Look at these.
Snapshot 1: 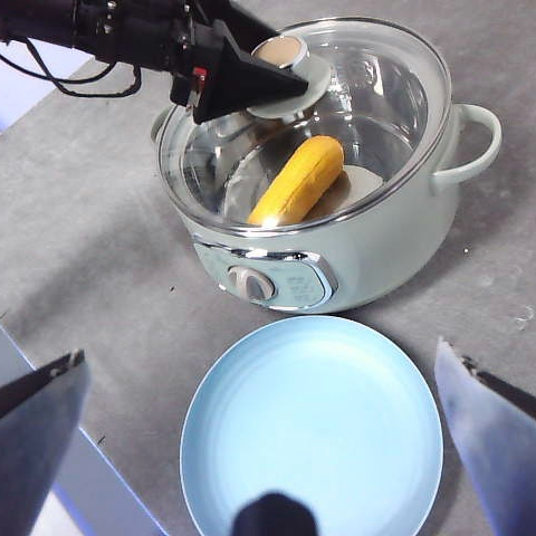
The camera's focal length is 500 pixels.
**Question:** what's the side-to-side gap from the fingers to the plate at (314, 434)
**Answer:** 3.7 cm right

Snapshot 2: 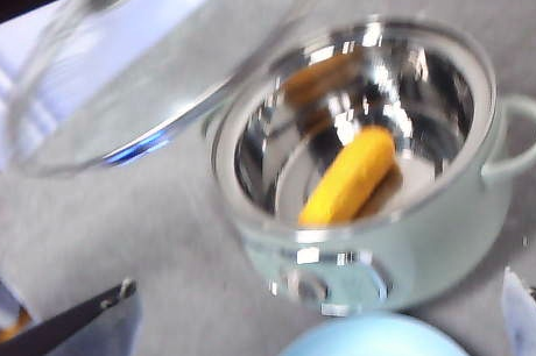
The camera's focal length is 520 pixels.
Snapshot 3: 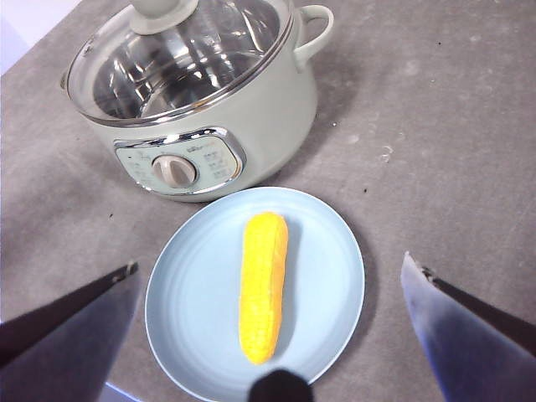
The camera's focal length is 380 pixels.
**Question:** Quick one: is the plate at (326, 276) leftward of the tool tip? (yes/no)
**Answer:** no

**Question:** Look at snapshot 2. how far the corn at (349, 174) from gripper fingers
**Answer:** 32.1 cm

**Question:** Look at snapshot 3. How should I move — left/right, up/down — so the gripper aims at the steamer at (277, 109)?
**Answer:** 0.3 cm right; 2.4 cm up

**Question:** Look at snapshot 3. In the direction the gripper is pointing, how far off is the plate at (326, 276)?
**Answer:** 17.4 cm

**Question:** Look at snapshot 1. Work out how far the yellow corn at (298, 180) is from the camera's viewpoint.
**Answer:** 44.0 cm

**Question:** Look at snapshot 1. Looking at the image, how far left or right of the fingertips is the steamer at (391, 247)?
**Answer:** 9.4 cm right

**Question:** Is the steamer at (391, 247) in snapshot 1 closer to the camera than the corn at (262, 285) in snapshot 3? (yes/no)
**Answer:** no

